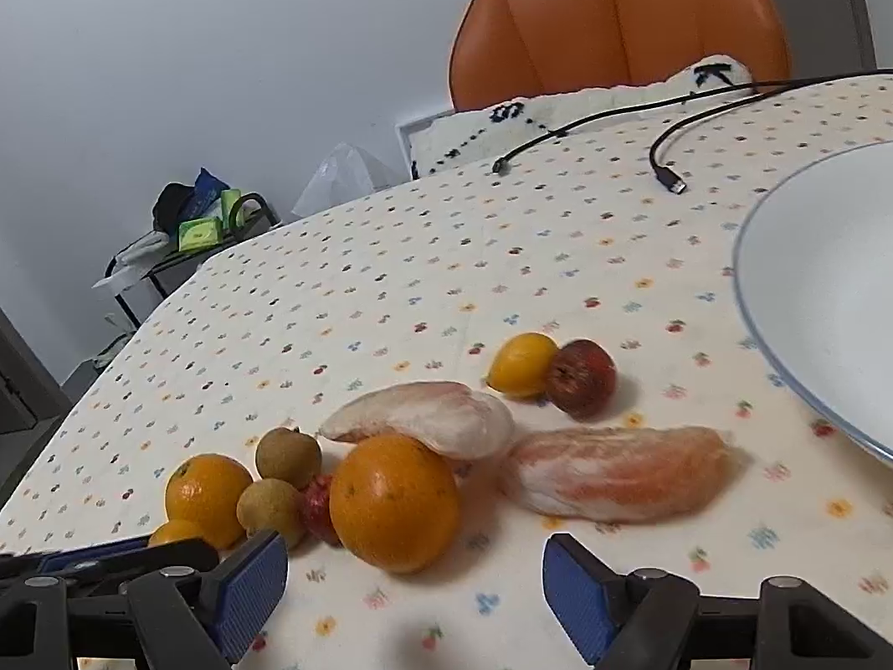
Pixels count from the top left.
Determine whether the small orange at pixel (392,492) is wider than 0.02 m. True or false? True.
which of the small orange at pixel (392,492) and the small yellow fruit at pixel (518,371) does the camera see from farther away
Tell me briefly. Farther: the small yellow fruit
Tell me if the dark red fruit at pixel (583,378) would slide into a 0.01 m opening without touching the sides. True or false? False.
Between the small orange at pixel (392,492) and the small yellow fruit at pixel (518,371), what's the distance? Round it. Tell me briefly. They're about 0.07 m apart.
